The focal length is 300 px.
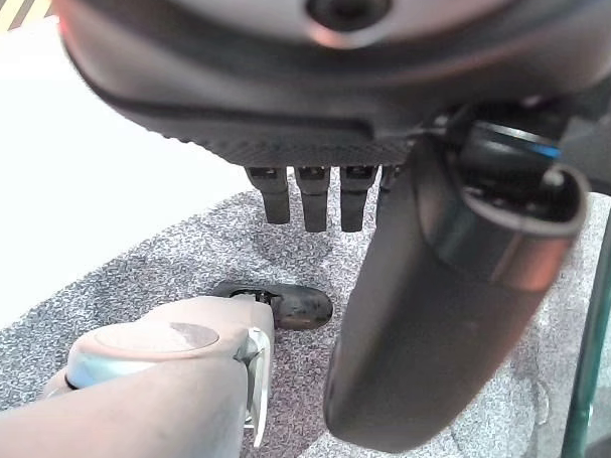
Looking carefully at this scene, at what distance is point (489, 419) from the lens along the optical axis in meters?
0.47

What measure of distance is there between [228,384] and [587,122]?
7.52 inches

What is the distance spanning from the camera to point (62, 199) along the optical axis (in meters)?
0.47

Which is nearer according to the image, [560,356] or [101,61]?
[101,61]

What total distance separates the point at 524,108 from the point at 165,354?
19.7cm

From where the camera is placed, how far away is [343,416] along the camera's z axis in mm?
85

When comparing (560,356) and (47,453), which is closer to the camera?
(47,453)

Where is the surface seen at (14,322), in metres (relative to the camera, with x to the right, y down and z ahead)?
(-0.394, 0.128, 0.431)

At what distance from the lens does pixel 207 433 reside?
0.14 metres

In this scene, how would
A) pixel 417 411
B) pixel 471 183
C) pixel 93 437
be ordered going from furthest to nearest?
pixel 93 437 > pixel 417 411 > pixel 471 183

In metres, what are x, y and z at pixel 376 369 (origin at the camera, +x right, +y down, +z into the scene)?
(0.017, 0.034, 0.071)

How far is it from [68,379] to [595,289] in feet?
1.04

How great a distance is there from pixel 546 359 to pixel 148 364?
61.8cm

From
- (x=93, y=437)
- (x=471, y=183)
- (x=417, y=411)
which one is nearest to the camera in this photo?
(x=471, y=183)

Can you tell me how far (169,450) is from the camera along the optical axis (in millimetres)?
111

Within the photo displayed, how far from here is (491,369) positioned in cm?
6.6

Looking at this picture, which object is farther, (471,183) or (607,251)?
(607,251)

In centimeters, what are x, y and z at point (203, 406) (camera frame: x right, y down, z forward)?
(-4.8, 8.5, 14.5)

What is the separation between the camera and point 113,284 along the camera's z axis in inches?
18.11

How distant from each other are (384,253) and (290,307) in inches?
15.23

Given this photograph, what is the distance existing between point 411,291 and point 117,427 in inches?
4.46

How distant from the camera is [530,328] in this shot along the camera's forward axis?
496 millimetres

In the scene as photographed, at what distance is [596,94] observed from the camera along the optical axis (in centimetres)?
4.8
